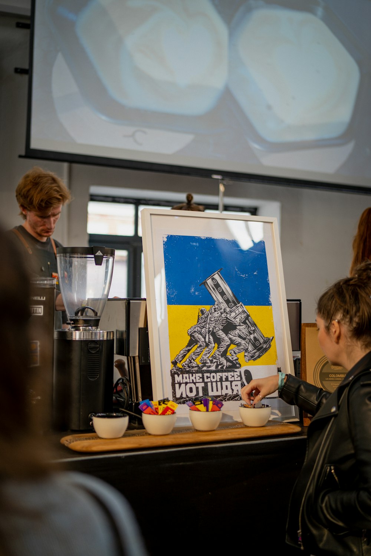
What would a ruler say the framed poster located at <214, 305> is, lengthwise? 0.70 m
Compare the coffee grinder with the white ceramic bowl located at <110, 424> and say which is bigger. the coffee grinder
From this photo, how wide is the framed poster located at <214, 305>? 0.47 m
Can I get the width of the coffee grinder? 0.18 m
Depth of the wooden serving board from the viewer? 2.44 m
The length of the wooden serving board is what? 0.72 m
